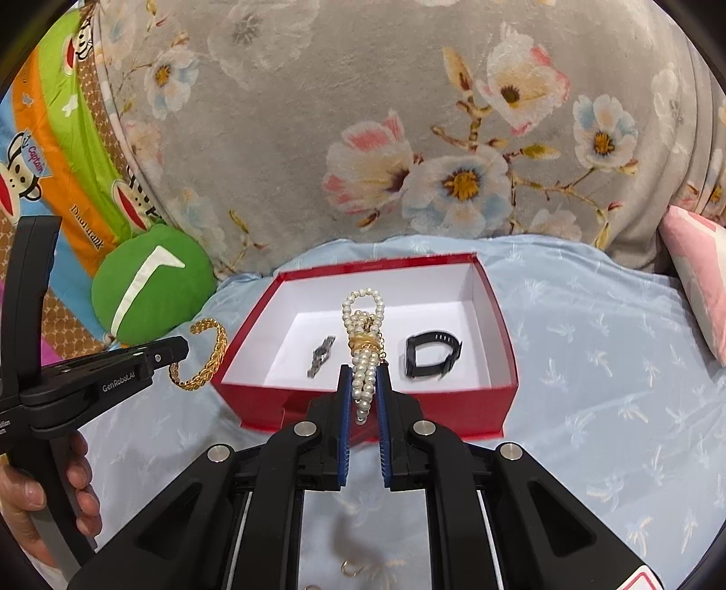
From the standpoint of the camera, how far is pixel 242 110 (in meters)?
0.39

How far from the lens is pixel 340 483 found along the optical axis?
2.46 inches

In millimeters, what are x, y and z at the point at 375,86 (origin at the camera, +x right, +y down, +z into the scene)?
(16, -343, 343)

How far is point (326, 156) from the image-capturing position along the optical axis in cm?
44.8

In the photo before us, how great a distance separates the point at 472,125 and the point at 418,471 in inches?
19.09

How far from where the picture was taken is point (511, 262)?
1.505 feet

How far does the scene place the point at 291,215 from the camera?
55.5 centimetres

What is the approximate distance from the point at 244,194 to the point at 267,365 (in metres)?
0.36

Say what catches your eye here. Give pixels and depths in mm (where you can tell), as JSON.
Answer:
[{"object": "black smartwatch", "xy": [431, 356]}, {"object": "silver watch", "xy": [322, 356], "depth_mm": 403}, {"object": "small gold ring", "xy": [350, 567]}, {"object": "light blue sheet", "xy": [613, 363]}, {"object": "pearl bracelet", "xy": [363, 327]}]

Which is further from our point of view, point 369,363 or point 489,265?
point 489,265

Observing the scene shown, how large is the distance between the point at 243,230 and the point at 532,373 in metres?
0.63

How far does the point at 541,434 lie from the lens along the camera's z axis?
0.793 ft

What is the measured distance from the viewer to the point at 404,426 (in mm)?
78

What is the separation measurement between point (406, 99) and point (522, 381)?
44.6 centimetres

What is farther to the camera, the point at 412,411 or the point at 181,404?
the point at 181,404

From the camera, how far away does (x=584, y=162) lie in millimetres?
350

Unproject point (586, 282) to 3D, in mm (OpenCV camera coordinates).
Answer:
(400, -42, 392)

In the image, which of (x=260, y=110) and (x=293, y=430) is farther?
(x=260, y=110)
